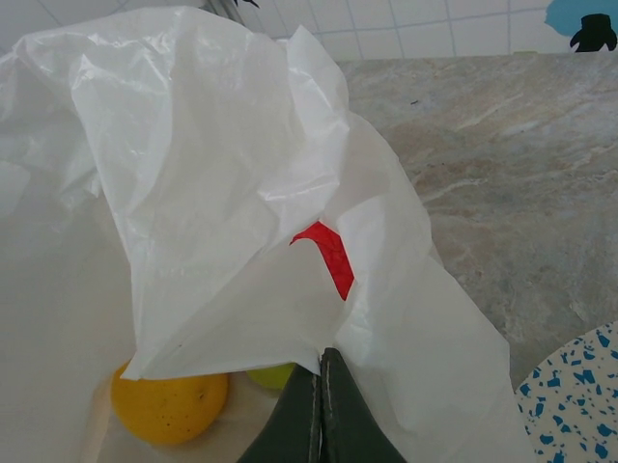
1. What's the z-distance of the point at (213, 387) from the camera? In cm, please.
27.0cm.
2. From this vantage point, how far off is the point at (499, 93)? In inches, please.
15.7in.
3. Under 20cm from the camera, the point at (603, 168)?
No.
